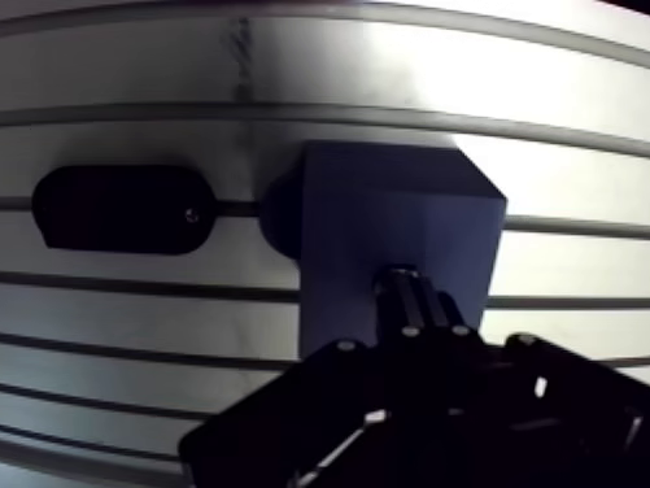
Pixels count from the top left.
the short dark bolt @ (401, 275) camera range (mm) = 177
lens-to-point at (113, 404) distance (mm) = 316
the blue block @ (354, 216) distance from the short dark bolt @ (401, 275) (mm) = 27
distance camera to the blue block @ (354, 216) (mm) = 175
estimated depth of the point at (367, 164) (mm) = 200
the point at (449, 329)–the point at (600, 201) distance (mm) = 165
